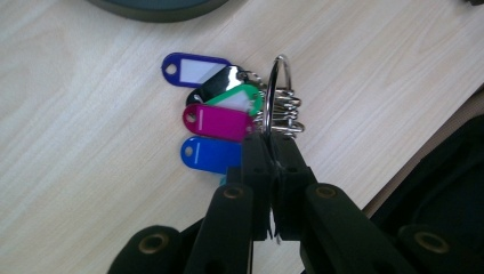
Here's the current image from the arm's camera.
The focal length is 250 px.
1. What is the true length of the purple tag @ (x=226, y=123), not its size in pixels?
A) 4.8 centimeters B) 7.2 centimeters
A) 4.8 centimeters
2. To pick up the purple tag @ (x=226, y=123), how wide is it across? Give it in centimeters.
2.1 centimeters.
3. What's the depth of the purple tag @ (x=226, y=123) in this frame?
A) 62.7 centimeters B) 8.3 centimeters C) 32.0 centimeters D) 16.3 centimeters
D) 16.3 centimeters
